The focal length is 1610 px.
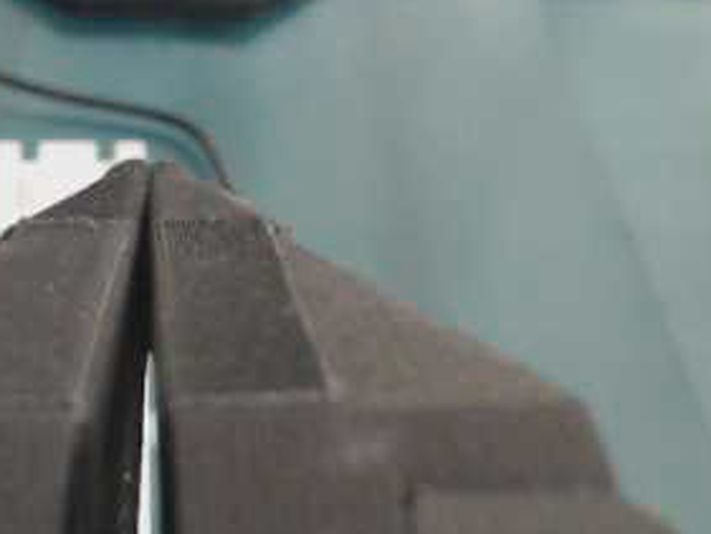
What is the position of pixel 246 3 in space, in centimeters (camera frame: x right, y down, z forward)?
(-5.0, -12.3, 75.0)

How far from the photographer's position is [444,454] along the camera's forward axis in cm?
8.0

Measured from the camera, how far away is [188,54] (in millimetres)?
728

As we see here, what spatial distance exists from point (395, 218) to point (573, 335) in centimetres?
8.9

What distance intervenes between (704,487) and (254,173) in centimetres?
22.1

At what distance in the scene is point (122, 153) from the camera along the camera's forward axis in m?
0.662

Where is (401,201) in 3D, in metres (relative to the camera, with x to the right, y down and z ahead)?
(0.018, -0.026, 0.654)

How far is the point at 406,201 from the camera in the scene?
0.654 metres

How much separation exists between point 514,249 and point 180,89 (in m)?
0.170

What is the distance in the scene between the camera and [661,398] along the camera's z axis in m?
0.575

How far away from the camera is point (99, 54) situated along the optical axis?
0.722 m

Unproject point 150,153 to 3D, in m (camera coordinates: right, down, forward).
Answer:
(-0.085, -0.047, 0.664)

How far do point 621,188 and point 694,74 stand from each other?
0.356 feet

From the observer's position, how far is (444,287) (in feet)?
2.007

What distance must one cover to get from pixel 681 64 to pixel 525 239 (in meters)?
0.169

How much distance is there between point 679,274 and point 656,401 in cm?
7.5

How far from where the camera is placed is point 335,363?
9.2cm

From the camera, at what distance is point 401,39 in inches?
29.71
